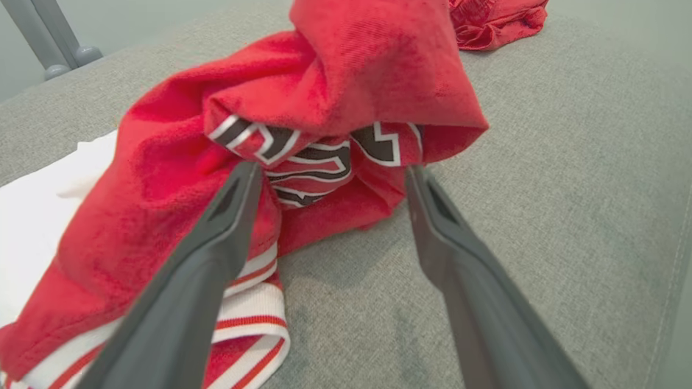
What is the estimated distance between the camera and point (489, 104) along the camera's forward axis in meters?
0.269

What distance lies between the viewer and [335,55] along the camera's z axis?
91 mm

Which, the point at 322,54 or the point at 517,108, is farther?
the point at 517,108

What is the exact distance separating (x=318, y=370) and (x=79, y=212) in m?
0.110

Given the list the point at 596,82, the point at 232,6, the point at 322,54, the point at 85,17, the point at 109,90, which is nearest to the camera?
the point at 322,54

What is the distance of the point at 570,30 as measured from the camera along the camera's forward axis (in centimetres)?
36.0

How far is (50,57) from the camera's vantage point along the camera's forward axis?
1.610 ft

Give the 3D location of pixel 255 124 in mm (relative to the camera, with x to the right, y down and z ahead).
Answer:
(-27, -21, 104)

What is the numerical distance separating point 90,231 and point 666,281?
0.285 m

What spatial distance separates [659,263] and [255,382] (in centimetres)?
23.2

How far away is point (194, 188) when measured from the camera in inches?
4.47

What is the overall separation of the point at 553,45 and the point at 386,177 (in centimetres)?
27.9

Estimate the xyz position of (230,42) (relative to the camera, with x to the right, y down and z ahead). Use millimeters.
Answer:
(-104, -139, 307)

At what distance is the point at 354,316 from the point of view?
6.70 inches

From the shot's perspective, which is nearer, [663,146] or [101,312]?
[101,312]

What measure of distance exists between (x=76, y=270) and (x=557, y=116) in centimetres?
30.3

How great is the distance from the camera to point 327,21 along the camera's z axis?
91 millimetres

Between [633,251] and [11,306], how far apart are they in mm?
326

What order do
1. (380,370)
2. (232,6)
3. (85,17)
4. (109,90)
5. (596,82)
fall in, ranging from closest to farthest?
(380,370), (109,90), (596,82), (232,6), (85,17)

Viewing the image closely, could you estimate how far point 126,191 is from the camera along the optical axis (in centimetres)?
10.4

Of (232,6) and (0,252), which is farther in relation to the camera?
(232,6)

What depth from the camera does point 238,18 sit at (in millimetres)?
351

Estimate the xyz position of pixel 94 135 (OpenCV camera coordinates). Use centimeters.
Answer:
(-17.0, -3.9, 22.6)
